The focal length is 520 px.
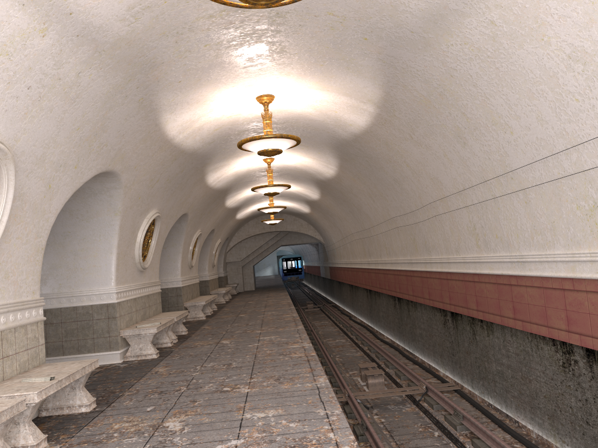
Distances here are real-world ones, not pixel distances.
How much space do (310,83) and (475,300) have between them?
13.3ft

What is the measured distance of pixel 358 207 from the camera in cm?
1451

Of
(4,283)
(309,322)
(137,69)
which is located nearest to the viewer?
(4,283)

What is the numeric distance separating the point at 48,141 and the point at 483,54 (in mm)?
4337

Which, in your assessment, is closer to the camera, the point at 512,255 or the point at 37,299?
the point at 37,299

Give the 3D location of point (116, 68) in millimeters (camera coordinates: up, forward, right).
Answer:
(1596, 5310, -1871)

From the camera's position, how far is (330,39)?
6.03m

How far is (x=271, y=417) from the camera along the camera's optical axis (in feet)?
15.2

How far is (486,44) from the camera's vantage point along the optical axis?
4764 mm

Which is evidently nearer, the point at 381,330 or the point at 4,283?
the point at 4,283

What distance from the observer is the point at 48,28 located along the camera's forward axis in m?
4.08

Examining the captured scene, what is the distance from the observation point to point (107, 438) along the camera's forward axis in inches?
176

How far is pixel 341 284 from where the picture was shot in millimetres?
24188

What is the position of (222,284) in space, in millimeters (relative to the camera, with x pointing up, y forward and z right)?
(-3079, 26383, -3882)

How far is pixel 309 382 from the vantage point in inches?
230

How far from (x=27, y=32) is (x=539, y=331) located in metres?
5.86

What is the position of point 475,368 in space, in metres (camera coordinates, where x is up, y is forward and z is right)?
(-2.32, 8.29, 2.82)

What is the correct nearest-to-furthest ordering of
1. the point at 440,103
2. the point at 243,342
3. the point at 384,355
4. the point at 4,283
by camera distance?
1. the point at 4,283
2. the point at 440,103
3. the point at 243,342
4. the point at 384,355

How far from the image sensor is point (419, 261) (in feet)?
34.4

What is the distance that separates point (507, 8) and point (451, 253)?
5.02 meters

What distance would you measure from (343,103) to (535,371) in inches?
182

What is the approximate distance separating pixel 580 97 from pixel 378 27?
2180 millimetres

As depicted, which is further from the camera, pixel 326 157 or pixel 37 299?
pixel 326 157
